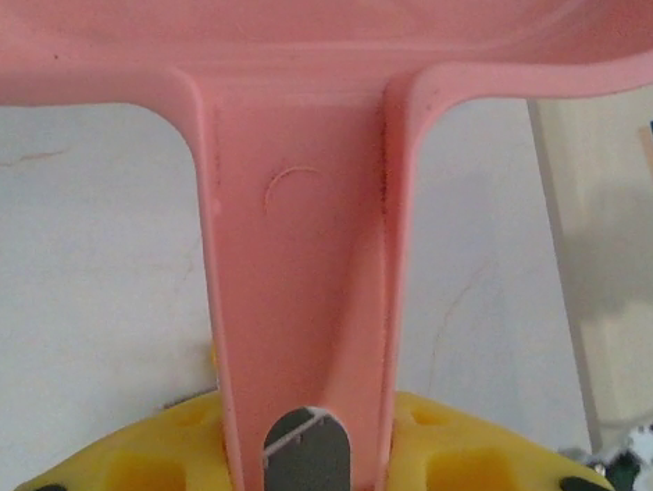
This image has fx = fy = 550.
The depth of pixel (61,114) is 32.1 centimeters.
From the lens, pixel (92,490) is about 6.3 centimeters away.
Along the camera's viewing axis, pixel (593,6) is 9.3 centimeters out.
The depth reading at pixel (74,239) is 31.6 centimeters.
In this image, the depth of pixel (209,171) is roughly 6.4 centimeters.
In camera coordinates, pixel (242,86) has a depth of 6.5 centimeters.
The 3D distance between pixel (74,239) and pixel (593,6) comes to 29.8 centimeters.
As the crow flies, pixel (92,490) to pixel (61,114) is 31.0 centimeters.
